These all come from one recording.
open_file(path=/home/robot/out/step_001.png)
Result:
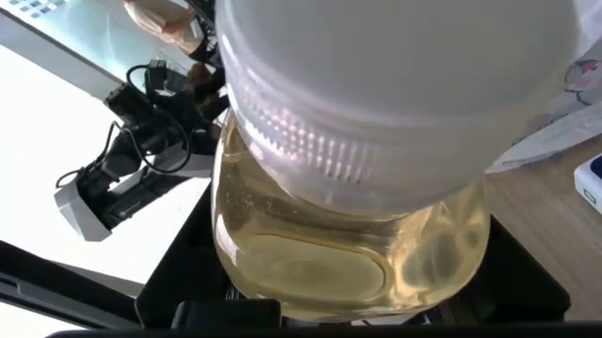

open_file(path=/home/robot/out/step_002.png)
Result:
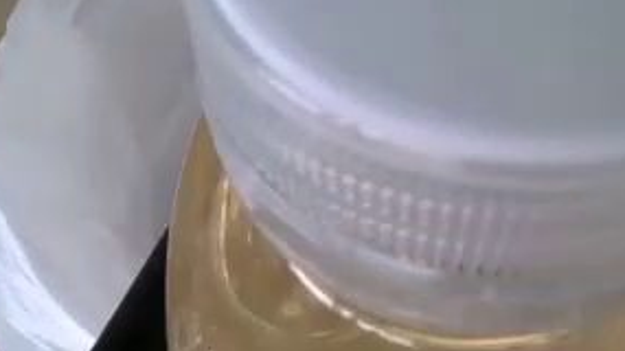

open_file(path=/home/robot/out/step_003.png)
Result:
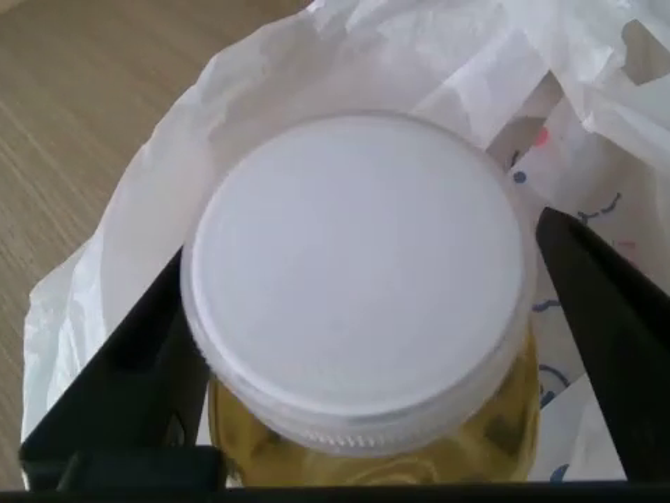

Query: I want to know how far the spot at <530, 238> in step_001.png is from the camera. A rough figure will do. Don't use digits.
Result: fifteen inches
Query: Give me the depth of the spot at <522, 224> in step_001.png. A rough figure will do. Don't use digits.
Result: sixteen inches
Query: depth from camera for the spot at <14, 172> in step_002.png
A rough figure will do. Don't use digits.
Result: eleven inches
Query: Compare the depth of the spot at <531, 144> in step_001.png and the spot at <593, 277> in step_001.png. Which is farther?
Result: the spot at <531, 144> in step_001.png
